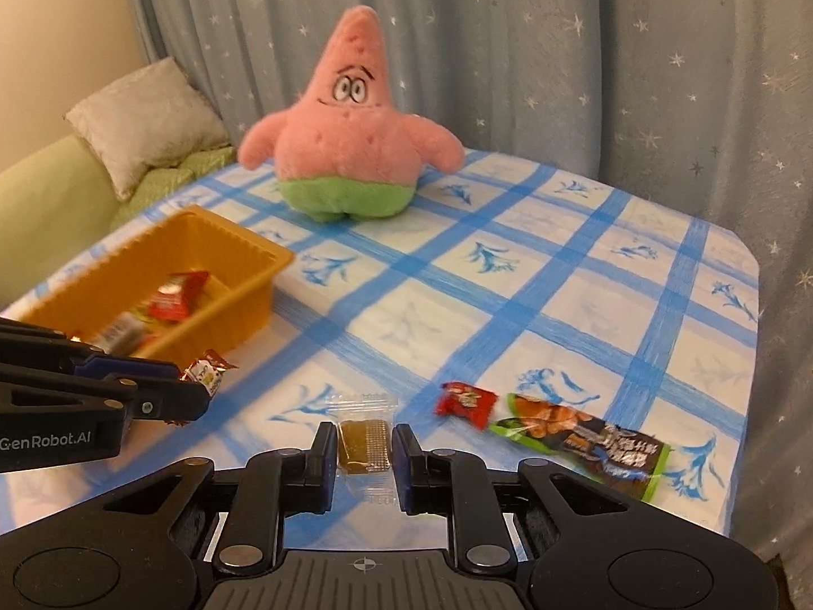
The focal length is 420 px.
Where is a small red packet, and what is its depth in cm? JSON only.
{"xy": [466, 401], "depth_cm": 25.8}
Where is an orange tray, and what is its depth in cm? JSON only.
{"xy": [194, 238], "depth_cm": 43.5}
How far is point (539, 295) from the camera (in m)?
0.34
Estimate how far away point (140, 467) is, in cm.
26.7
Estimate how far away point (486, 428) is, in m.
0.26
